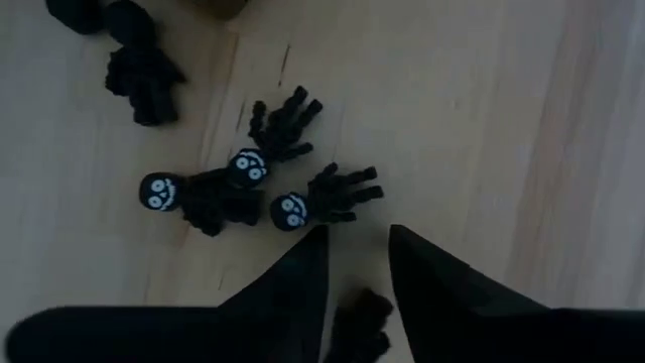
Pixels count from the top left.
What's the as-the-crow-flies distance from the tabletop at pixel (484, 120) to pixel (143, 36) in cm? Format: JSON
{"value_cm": 11.1}
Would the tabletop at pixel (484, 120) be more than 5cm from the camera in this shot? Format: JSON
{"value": true}
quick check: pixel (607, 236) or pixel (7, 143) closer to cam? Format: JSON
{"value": "pixel (7, 143)"}
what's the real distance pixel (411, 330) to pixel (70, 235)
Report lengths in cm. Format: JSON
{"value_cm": 10.5}
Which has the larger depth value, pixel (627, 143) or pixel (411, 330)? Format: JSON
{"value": "pixel (627, 143)"}
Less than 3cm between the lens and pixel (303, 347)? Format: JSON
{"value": false}
